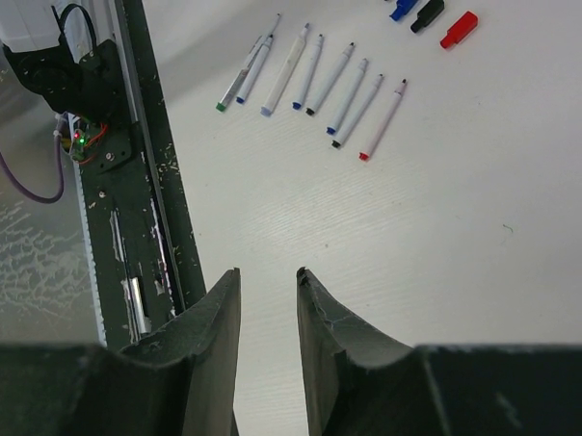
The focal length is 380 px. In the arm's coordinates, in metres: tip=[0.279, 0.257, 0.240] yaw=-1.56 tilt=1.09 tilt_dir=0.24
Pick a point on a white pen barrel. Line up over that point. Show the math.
White pen barrel: pixel (360, 72)
Spot straight below the gripper: (367, 283)
Error right in the image ≈ 0.004 m
Error up in the image ≈ 0.213 m
Image right, in the arm's axes = (cos(yaw), sin(yaw)) = (cos(-1.56), sin(-1.56)) = (0.011, -1.000)
Image up, in the arm's axes = (-sin(yaw), cos(yaw)) = (1.000, 0.011)
Move = error right × image right + error up × image up = 0.004 × (0.011, -1.000) + 0.213 × (1.000, 0.011) = (0.213, -0.002) m
New position = tip + move = (0.279, 0.257) + (0.213, -0.002) = (0.492, 0.255) m
Length of the move = √(0.213² + (-0.002)²) = 0.213 m
Lined up before the move (within 0.02 m)? 0.213 ≥ 0.02, so no
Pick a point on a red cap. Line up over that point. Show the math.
Red cap: pixel (464, 24)
Spot straight below the gripper: (367, 283)
Error right in the image ≈ 0.102 m
Error up in the image ≈ 0.233 m
Image right, in the arm's axes = (cos(yaw), sin(yaw)) = (cos(-1.56), sin(-1.56)) = (0.011, -1.000)
Image up, in the arm's axes = (-sin(yaw), cos(yaw)) = (1.000, 0.011)
Move = error right × image right + error up × image up = 0.102 × (0.011, -1.000) + 0.233 × (1.000, 0.011) = (0.234, -0.099) m
New position = tip + move = (0.279, 0.257) + (0.234, -0.099) = (0.513, 0.158) m
Length of the move = √(0.234² + (-0.099)²) = 0.254 m
Lined up before the move (within 0.02 m)? 0.254 ≥ 0.02, so no
